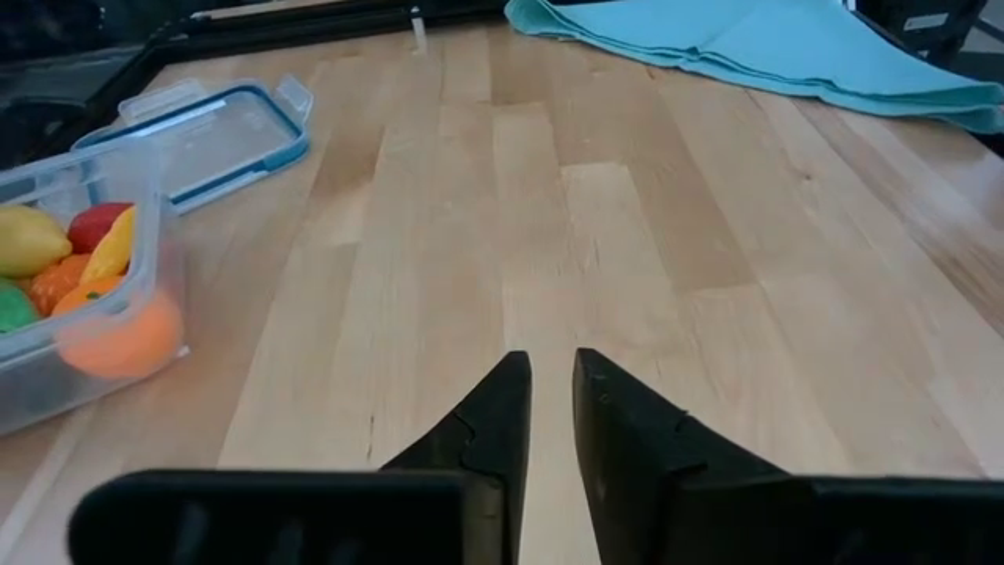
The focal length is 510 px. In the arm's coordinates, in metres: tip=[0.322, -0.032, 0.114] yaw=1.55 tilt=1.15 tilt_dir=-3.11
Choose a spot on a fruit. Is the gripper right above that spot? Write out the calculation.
Fruit: at (36, 245)
Going straight down, the gripper lands at: (568, 562)
Error right in the picture ≈ -0.285 m
Error up in the picture ≈ 0.155 m
Picture right, in the arm's axes = (cos(yaw), sin(yaw)) = (cos(1.55), sin(1.55)) = (0.021, 1.000)
Picture up, in the arm's axes = (-sin(yaw), cos(yaw)) = (-1.000, 0.021)
Move = error right * picture right + error up * picture up = -0.285 * (0.021, 1.000) + 0.155 * (-1.000, 0.021) = (-0.161, -0.282) m
New position = tip + move = (0.322, -0.032) + (-0.161, -0.282) = (0.161, -0.314) m
Distance to move = sqrt((-0.161)^2 + (-0.282)^2) = 0.325 m
Lined up (within 0.02 m)? 0.325 >= 0.02, so no
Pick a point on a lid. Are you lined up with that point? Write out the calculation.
Lid: at (228, 135)
Going straight down, the gripper lands at: (568, 562)
Error right in the picture ≈ -0.268 m
Error up in the picture ≈ 0.344 m
Picture right, in the arm's axes = (cos(yaw), sin(yaw)) = (cos(1.55), sin(1.55)) = (0.021, 1.000)
Picture up, in the arm's axes = (-sin(yaw), cos(yaw)) = (-1.000, 0.021)
Move = error right * picture right + error up * picture up = -0.268 * (0.021, 1.000) + 0.344 * (-1.000, 0.021) = (-0.350, -0.261) m
New position = tip + move = (0.322, -0.032) + (-0.350, -0.261) = (-0.028, -0.293) m
Distance to move = sqrt((-0.350)^2 + (-0.261)^2) = 0.437 m
Lined up (within 0.02 m)? 0.437 >= 0.02, so no
